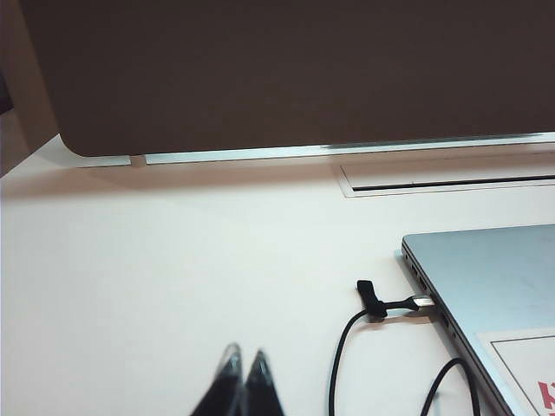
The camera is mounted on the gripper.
**Is the laptop on the left or right of the gripper as seen in the photo? Tell me briefly.**
Relative to the end effector, the laptop falls on the right.

**how far do the fingers have to go forward to get to the laptop
Tell me briefly.**
In the gripper's forward direction, the gap from the tips to the laptop measures 19.6cm.

